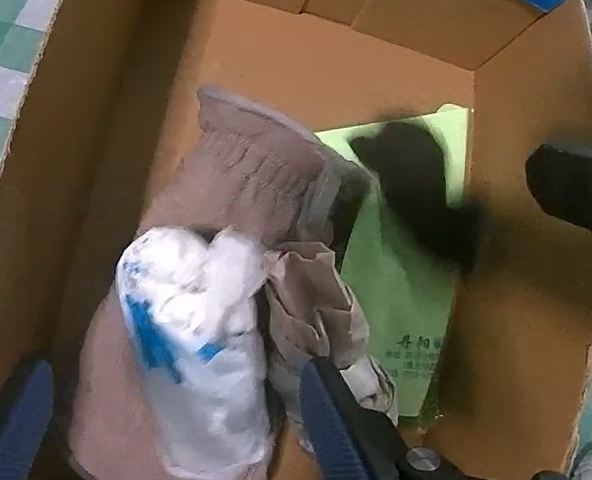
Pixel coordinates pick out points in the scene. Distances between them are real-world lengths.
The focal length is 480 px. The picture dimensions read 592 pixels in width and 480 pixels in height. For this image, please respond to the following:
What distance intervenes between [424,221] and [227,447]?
0.155 m

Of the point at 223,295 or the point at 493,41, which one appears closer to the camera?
the point at 223,295

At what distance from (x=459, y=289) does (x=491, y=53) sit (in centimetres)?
14.5

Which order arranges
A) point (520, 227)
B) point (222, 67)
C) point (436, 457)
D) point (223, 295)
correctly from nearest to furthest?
point (436, 457) → point (223, 295) → point (520, 227) → point (222, 67)

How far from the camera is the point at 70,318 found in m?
0.221

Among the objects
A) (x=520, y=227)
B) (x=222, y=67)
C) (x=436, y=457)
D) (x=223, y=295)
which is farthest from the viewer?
(x=222, y=67)

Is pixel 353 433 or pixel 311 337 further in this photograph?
pixel 311 337

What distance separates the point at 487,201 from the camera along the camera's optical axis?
0.265 m

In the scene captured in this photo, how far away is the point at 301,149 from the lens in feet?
0.626

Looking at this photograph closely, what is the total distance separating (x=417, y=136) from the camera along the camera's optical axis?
272mm

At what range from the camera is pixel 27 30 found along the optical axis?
23.3 cm

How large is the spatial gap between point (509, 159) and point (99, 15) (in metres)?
0.221

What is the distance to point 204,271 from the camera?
0.158 meters

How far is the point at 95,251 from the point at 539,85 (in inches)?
9.93

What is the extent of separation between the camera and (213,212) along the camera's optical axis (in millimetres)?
192

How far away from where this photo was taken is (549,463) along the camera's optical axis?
16.6 centimetres

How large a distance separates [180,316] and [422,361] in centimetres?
14.1

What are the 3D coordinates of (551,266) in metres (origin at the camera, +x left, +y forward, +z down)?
(-0.121, 0.202, 0.012)

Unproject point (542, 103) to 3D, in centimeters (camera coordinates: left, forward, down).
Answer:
(-13.4, 22.4, -6.9)

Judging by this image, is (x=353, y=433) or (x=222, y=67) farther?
(x=222, y=67)

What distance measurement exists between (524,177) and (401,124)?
3.10 inches

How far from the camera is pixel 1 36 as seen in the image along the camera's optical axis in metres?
0.229

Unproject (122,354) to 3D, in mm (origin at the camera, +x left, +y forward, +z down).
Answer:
(72, 191, 50)
